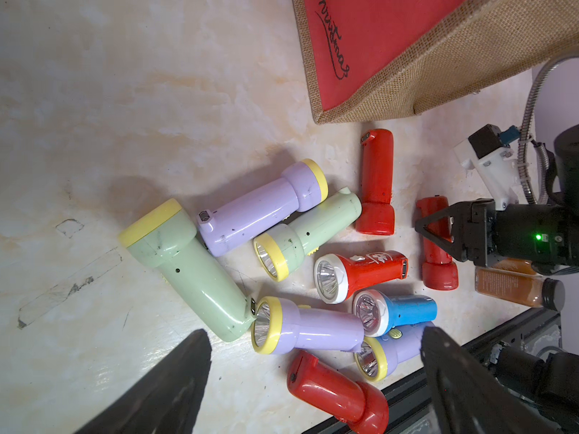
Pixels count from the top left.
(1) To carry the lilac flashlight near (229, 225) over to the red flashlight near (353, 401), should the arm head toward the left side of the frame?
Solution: no
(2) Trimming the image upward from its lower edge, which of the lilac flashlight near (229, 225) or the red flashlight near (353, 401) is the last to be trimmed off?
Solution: the lilac flashlight
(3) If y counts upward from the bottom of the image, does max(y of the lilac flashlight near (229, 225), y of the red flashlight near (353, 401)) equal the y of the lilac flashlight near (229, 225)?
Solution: yes
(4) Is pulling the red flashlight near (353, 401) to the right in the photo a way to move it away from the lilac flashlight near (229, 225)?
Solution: yes
